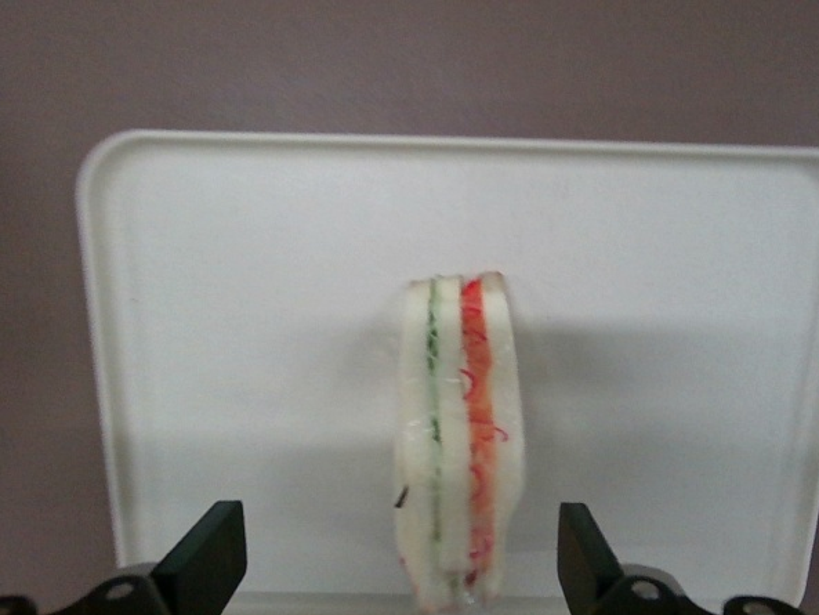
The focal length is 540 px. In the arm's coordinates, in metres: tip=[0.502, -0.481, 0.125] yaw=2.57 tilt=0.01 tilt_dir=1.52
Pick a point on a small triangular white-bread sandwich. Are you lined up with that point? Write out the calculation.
Small triangular white-bread sandwich: pixel (456, 463)
Spot straight below the gripper: (415, 441)
Gap right in the image ≈ 0.017 m
Gap up in the image ≈ -0.008 m
Image right, in the arm's axes = (cos(yaw), sin(yaw)) = (cos(2.57), sin(2.57)) = (-0.841, 0.541)
Image up, in the arm's axes = (-sin(yaw), cos(yaw)) = (-0.541, -0.841)
Move = gap right * image right + gap up * image up = 0.017 * (-0.841, 0.541) + (-0.008) * (-0.541, -0.841) = (-0.010, 0.016) m
Target = tip + move = (0.502, -0.481) + (-0.010, 0.016) = (0.492, -0.465) m
Length of the move = sqrt((-0.010)^2 + 0.016^2) = 0.019 m
Lined up (within 0.02 m)? 0.019 < 0.02, so yes
